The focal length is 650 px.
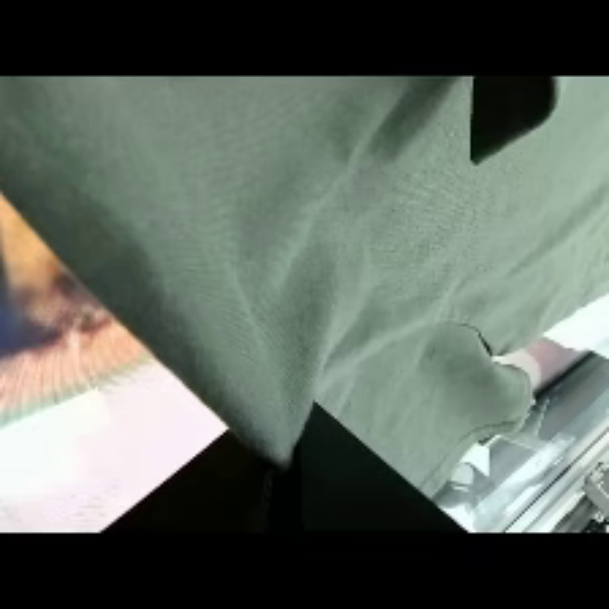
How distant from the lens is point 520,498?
532mm

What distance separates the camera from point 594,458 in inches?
24.76

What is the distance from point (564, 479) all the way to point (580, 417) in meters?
0.083

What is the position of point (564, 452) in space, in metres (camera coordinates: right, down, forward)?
(0.240, 0.118, 0.560)

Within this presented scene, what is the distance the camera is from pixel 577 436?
1.859 feet

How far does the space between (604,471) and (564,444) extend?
0.340 feet

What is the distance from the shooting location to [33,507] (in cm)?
17.1

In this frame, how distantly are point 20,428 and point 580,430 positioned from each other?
0.522 meters

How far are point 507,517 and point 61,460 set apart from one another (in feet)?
1.487

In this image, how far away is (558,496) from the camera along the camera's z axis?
1.969 ft

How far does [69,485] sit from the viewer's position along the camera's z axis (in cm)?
17.6

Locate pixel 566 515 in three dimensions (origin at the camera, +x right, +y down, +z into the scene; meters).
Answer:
(0.269, 0.191, 0.621)

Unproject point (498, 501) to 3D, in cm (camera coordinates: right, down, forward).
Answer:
(16.2, 14.1, 49.3)

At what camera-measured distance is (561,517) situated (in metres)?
0.620

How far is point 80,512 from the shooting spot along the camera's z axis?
0.184 meters

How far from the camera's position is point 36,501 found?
0.171 m
